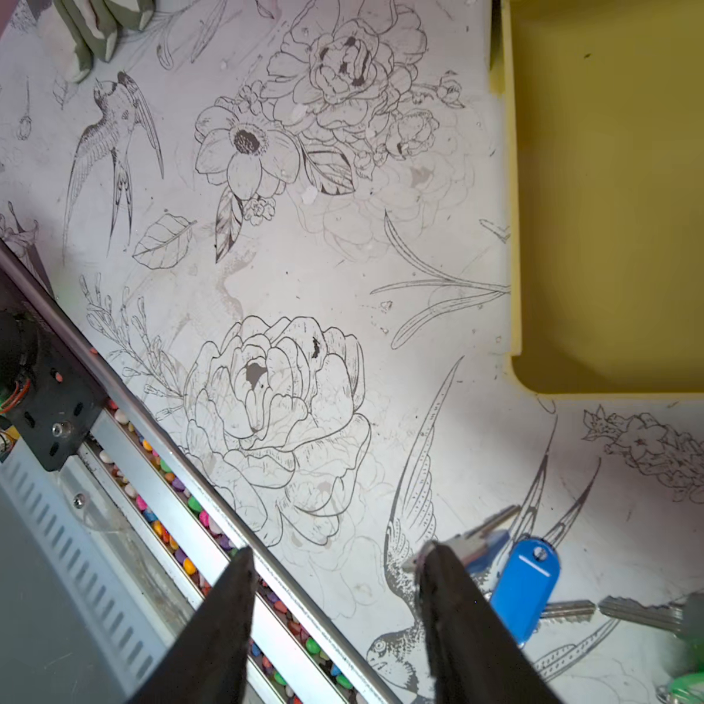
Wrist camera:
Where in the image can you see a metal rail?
<152, 437>
